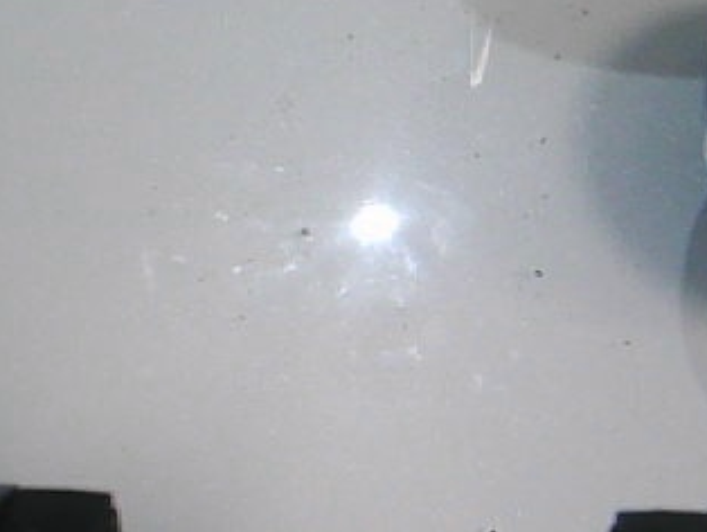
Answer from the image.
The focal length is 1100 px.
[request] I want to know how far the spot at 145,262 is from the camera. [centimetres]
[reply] ~35.9 cm
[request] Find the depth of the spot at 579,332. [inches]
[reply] ~13.5 in
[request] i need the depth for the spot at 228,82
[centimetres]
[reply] ~39.4 cm
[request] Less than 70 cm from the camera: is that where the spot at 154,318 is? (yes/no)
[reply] Yes
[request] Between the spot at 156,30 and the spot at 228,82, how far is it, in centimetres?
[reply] ~3.6 cm
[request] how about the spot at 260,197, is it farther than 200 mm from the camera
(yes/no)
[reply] Yes
